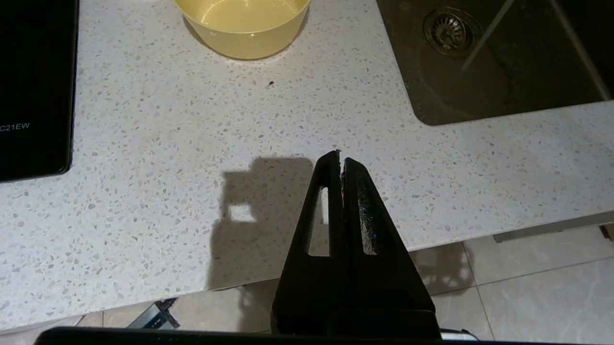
depth of the black cooktop @ (33, 91): 26 centimeters
depth of the point at (456, 95): 29 centimeters
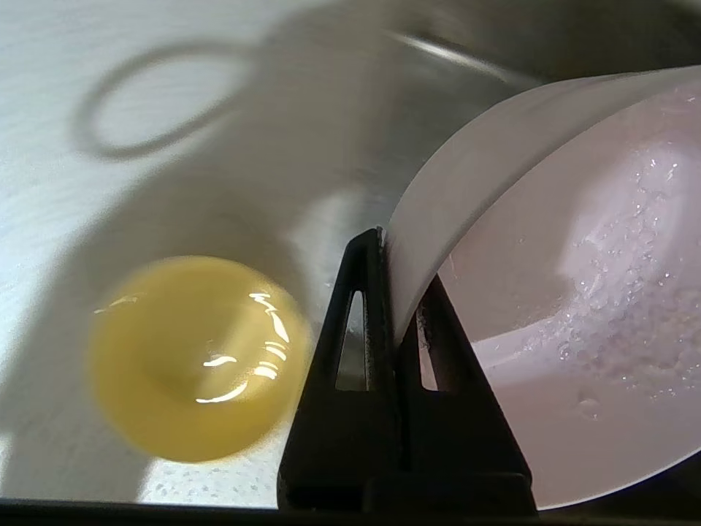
depth of the yellow bowl @ (194, 359): 30 centimeters
depth of the point at (144, 216): 29 centimeters
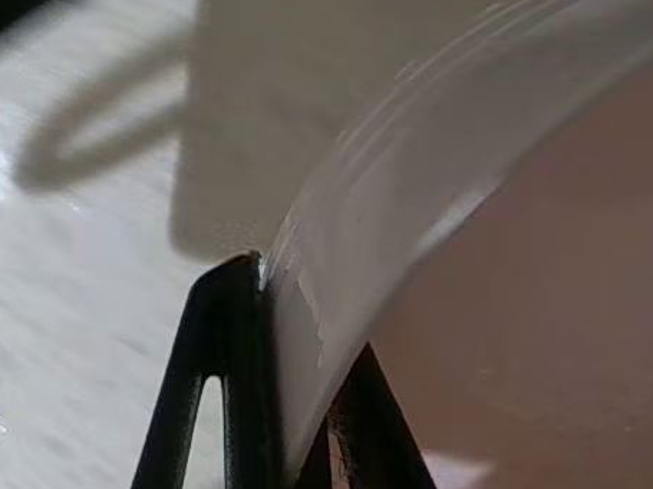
depth of the point at (86, 455): 20 centimeters
depth of the point at (277, 141): 19 centimeters
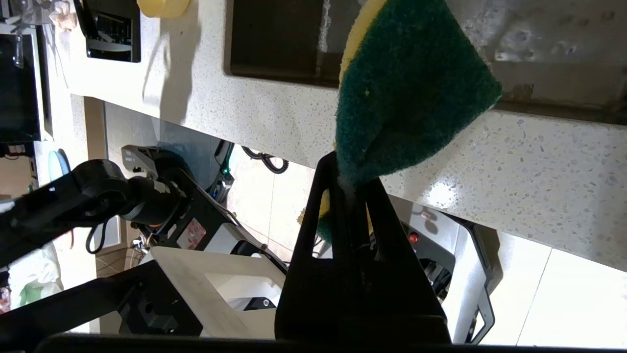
depth of the point at (74, 138): 101 centimeters
depth of the point at (603, 19): 36 centimeters
